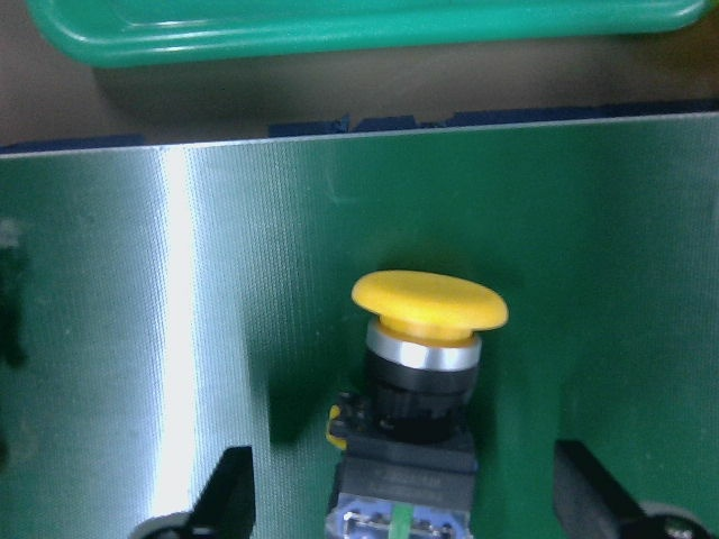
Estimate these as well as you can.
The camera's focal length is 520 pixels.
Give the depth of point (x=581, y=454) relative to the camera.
Point (x=581, y=454) sits about 0.135 m away.

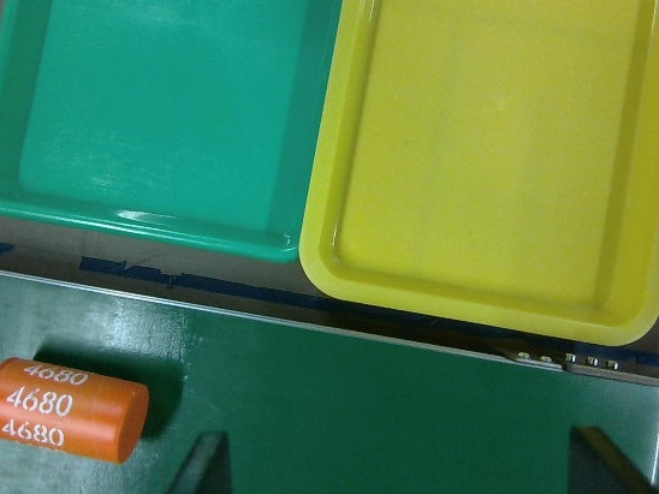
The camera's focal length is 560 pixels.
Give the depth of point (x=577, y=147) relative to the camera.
Point (x=577, y=147) sits about 0.416 m away.

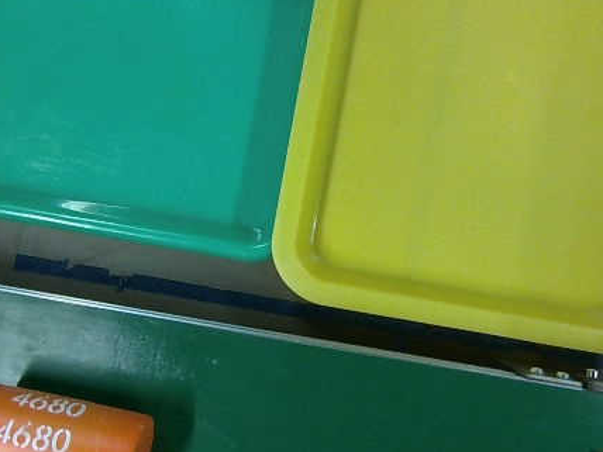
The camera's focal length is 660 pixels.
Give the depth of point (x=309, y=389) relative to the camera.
Point (x=309, y=389) sits about 0.345 m away.

